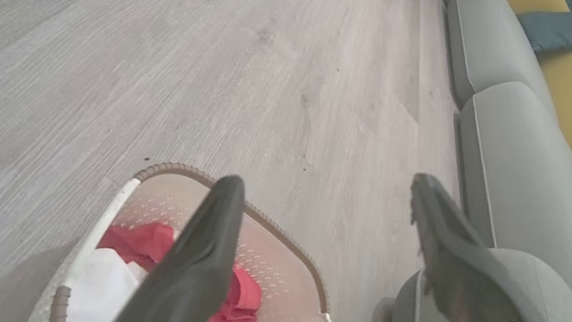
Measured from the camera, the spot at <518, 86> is 173 centimeters away.
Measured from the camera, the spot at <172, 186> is 48 centimeters away.
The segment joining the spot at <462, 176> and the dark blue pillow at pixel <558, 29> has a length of 170 centimeters.
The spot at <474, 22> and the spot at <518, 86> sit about 74 centimeters from each other.
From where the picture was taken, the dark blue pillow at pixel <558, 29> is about 254 centimeters away.
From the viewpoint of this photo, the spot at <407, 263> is 106 centimeters away.
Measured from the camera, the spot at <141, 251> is 51 centimeters away.
